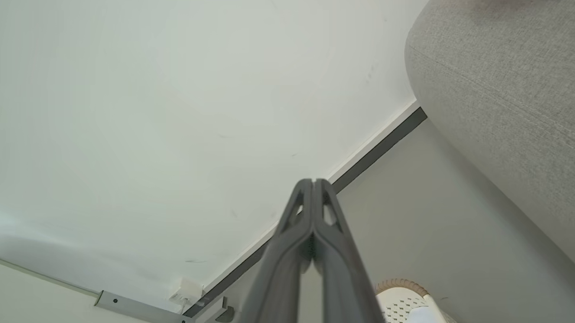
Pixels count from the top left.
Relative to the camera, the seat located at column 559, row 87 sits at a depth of 7.1 inches.
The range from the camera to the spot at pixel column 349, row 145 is 31.4 inches.
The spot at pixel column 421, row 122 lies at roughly 29.9 inches from the camera.
